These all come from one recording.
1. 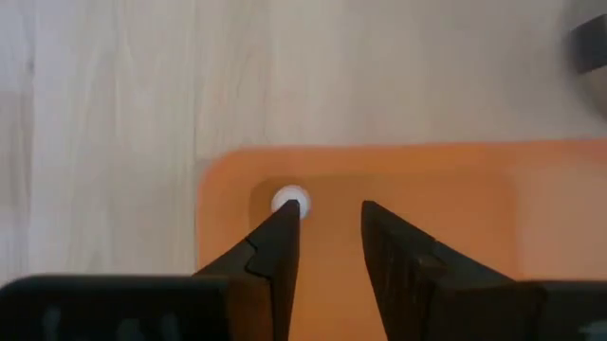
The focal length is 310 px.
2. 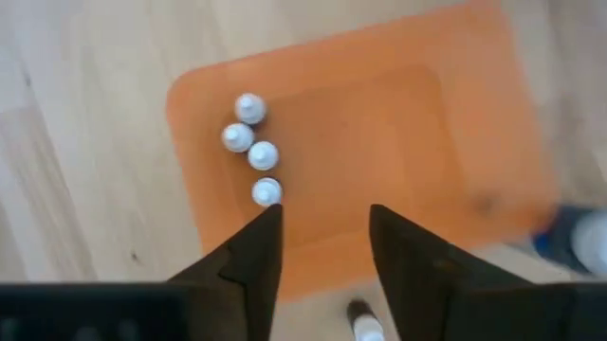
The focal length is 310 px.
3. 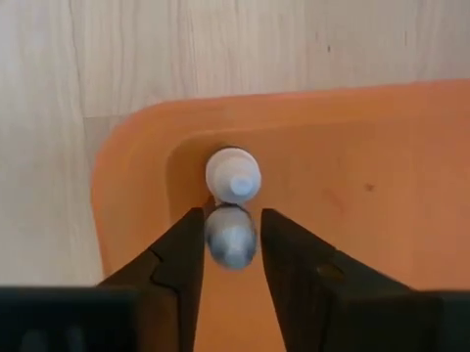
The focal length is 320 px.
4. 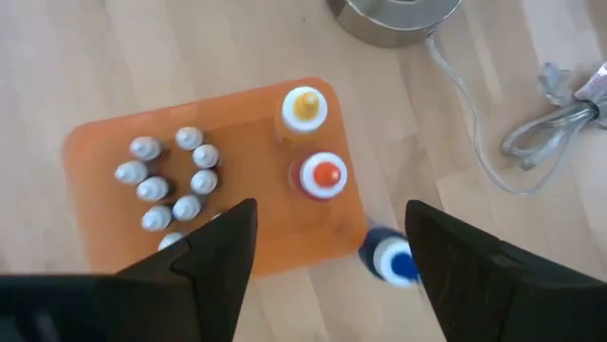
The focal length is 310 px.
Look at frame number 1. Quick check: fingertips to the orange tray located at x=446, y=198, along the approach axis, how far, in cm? around 7.7 cm
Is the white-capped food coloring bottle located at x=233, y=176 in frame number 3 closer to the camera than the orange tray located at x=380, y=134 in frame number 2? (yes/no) yes
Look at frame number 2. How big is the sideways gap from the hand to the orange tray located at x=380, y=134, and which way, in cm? right: 4.5 cm
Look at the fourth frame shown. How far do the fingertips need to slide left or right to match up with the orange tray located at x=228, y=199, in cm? left: 7.7 cm
